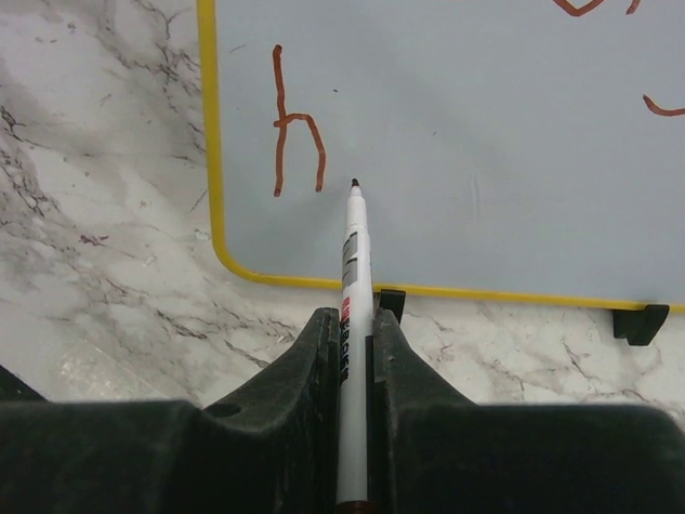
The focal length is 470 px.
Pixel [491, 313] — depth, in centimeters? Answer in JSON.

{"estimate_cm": 28.2}

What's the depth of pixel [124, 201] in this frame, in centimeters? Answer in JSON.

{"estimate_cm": 27.7}

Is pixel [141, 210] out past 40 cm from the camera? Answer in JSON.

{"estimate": false}

